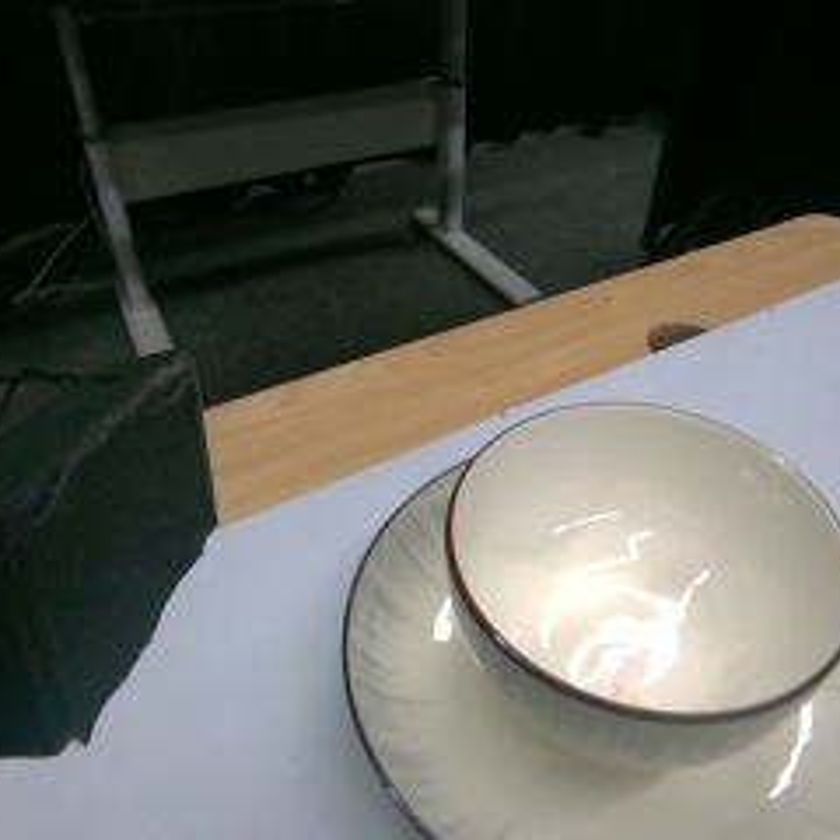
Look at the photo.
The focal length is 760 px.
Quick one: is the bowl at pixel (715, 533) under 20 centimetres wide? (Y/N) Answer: Y.
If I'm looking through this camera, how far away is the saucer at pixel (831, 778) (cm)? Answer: 22.5 centimetres.
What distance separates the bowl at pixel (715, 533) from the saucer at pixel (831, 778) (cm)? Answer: 7.9 centimetres.
